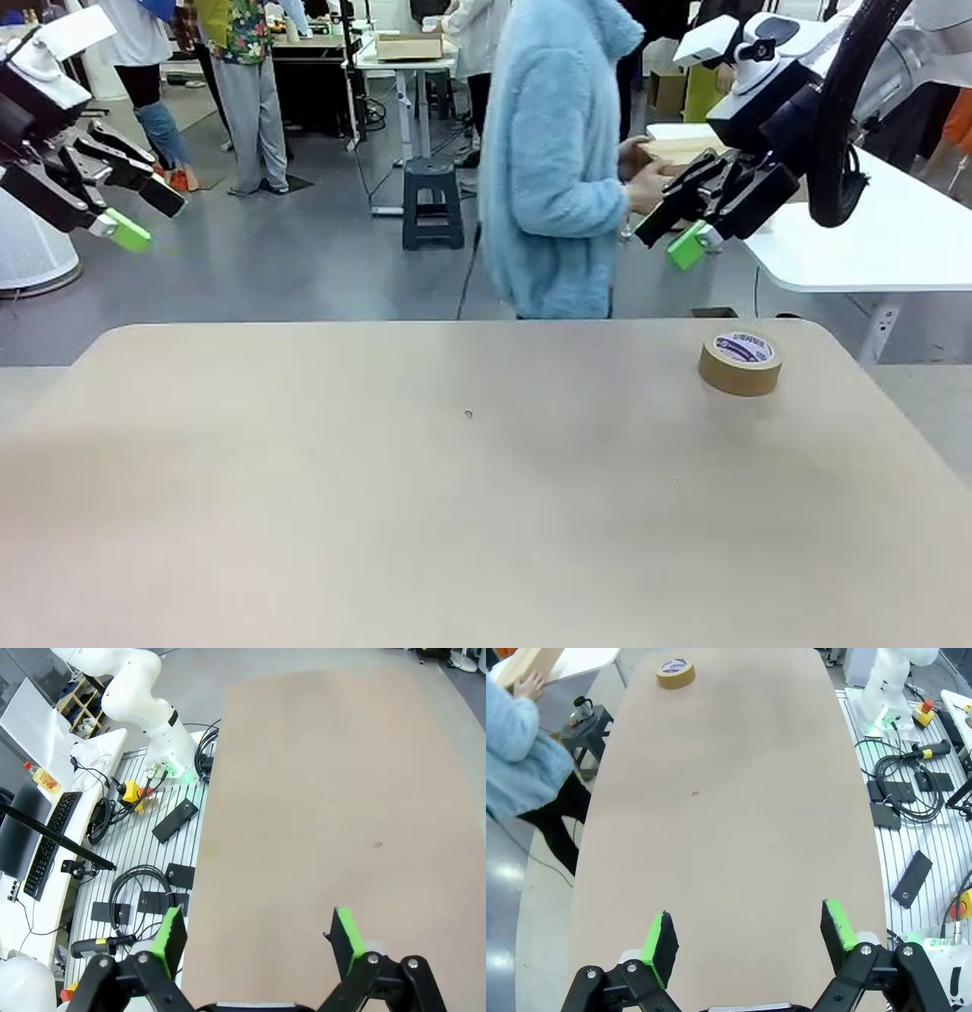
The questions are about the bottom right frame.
(1) How far into the scene is the slatted metal bench located at (x=913, y=835), counting from the camera? A rough figure will do.
Solution: Approx. 0.64 metres.
(2) Does pixel (x=770, y=732) appear closer to the camera than pixel (x=524, y=941) in this picture? Answer yes or no.
Solution: Yes.
(3) Pixel (x=790, y=934) or pixel (x=560, y=905): which one is nearer the camera?
Solution: Pixel (x=790, y=934).
(4) At what distance from the camera does pixel (x=685, y=694) appear? A rough figure will do.
Solution: Approx. 0.68 metres.
